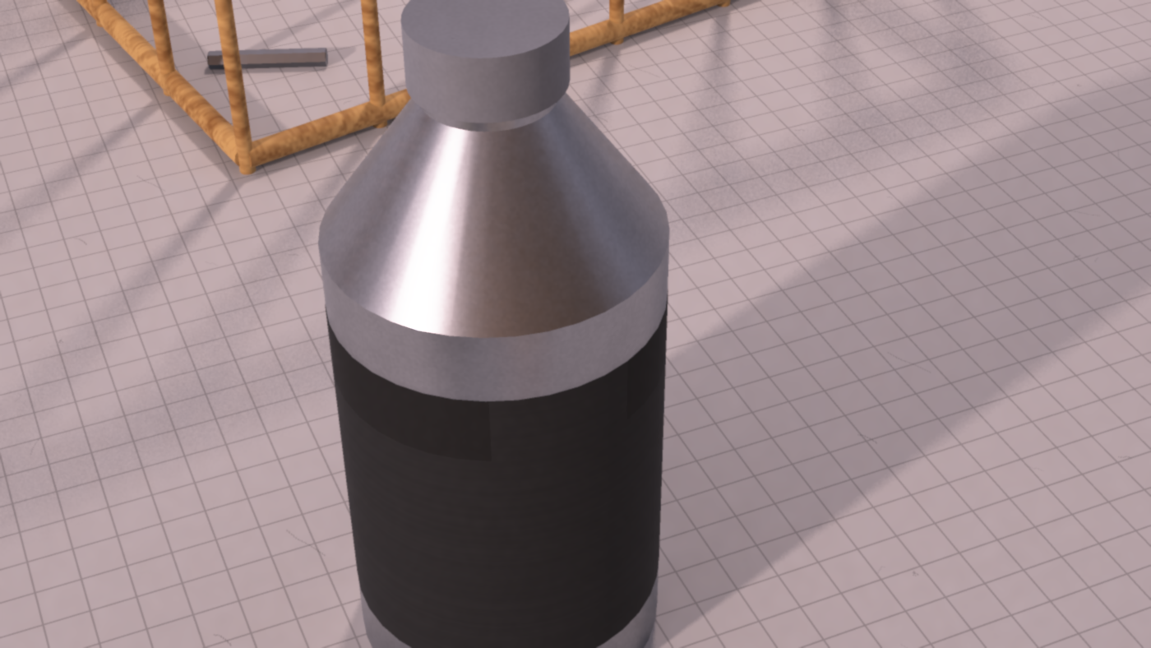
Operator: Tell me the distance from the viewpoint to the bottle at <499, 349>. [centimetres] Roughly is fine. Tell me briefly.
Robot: Roughly 32 centimeters from the viewpoint.
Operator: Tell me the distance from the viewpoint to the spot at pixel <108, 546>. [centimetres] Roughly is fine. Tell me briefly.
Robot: Roughly 42 centimeters from the viewpoint.
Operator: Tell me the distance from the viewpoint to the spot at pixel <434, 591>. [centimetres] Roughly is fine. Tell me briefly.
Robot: Roughly 36 centimeters from the viewpoint.
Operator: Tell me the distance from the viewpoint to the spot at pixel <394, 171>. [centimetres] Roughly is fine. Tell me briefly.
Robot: Roughly 32 centimeters from the viewpoint.
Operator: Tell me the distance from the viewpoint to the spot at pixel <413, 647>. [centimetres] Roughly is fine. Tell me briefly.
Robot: Roughly 37 centimeters from the viewpoint.
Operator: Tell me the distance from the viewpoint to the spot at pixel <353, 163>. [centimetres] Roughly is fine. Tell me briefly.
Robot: Roughly 55 centimeters from the viewpoint.
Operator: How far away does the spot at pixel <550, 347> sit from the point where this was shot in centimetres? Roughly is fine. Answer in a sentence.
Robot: The depth is 32 centimeters.
